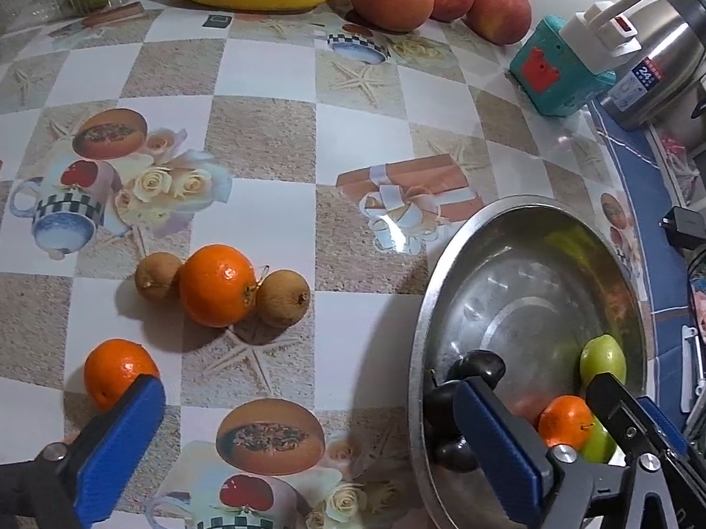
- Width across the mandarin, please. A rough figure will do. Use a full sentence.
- A gripper closing on the mandarin needs an opening of about 3cm.
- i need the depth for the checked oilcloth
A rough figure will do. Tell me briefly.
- The checked oilcloth sits 20cm from the camera.
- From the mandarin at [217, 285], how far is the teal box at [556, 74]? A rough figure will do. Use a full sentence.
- Going straight from the mandarin to the teal box covers 34cm.
